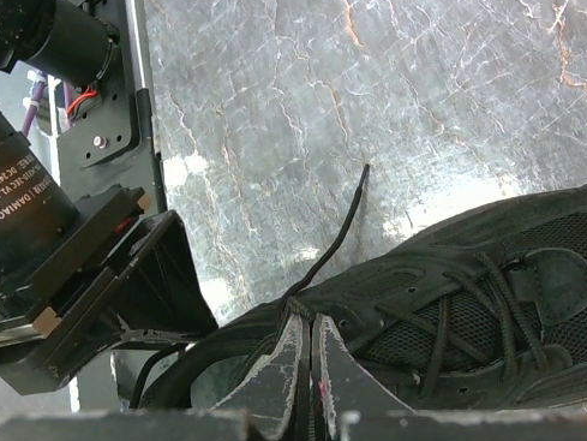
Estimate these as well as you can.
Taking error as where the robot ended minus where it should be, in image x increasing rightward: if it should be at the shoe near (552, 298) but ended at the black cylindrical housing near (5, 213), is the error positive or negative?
negative
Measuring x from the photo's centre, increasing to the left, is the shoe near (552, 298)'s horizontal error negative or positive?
negative
